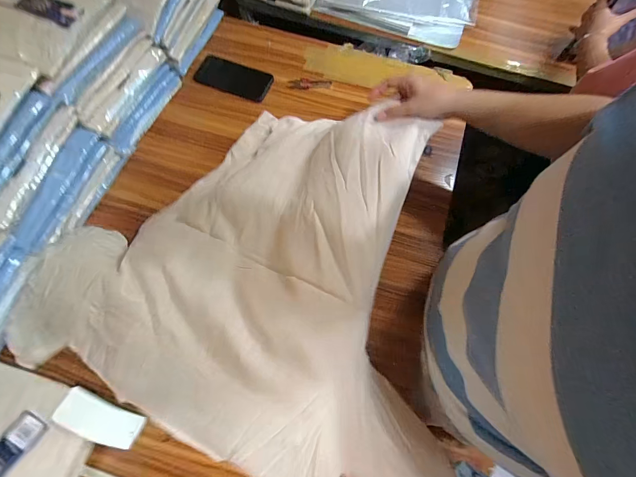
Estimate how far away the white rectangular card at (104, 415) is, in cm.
47.4
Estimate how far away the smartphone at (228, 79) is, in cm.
73.3
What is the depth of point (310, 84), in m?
0.739
